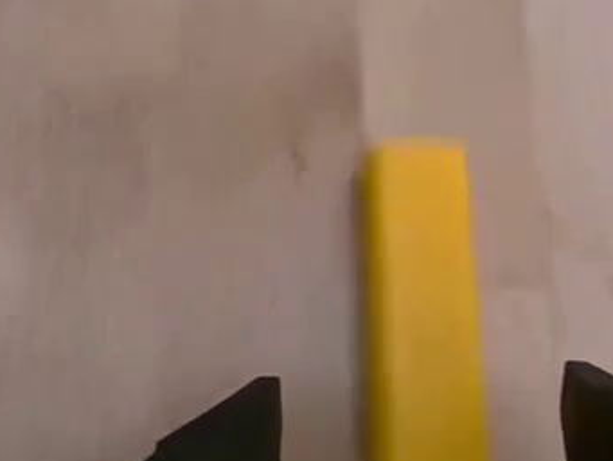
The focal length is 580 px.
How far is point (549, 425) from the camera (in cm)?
14.0
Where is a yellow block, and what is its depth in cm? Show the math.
Location: (426, 380)
Edges: (369, 311), (478, 308)
Apparent span = √((478 − 369)² + (311 − 308)²) = 109 px
Real span ≈ 2.4 cm
Distance from the camera = focal length × real span ÷ apparent span = 580 × 2.4 ÷ 109 = 12.8 cm
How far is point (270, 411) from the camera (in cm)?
9.1
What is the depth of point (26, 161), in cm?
13.7
